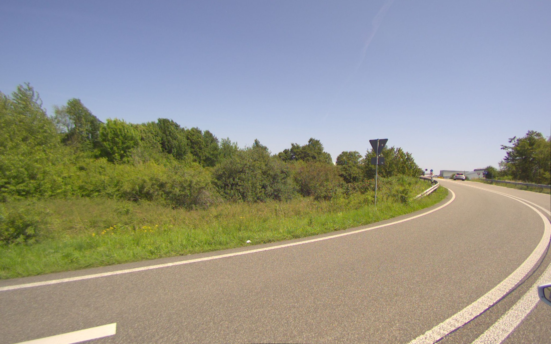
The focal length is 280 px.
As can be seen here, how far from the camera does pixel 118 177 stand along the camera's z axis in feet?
70.6

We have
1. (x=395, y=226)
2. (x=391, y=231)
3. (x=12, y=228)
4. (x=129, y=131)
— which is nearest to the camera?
(x=12, y=228)

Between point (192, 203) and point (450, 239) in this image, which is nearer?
point (450, 239)

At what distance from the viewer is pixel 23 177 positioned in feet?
57.5

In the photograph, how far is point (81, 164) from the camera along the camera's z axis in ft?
88.5

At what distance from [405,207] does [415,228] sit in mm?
4064

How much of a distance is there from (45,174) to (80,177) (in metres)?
1.98

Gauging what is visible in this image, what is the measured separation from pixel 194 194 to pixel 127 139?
43563mm

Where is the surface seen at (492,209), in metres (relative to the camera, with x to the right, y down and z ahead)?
(9.68, 1.51, 12.73)

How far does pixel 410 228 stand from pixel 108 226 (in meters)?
8.96

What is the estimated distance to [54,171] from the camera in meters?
18.8

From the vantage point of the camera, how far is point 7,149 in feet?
66.5

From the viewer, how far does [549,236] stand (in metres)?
7.30

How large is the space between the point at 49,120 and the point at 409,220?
91.7 feet

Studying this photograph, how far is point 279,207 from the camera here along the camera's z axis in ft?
37.4

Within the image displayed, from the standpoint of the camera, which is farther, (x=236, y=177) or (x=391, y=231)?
(x=236, y=177)

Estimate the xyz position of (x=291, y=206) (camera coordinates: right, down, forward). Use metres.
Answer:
(0.61, 1.39, 12.67)

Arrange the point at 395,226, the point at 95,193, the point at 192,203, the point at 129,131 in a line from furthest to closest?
the point at 129,131
the point at 95,193
the point at 192,203
the point at 395,226

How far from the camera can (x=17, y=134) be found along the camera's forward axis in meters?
21.0

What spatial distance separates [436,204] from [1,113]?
98.1ft

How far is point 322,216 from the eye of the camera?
9.74 m

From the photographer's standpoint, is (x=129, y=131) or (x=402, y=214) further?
(x=129, y=131)

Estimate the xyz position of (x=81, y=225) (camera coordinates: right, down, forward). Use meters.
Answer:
(-5.79, 1.46, 8.32)
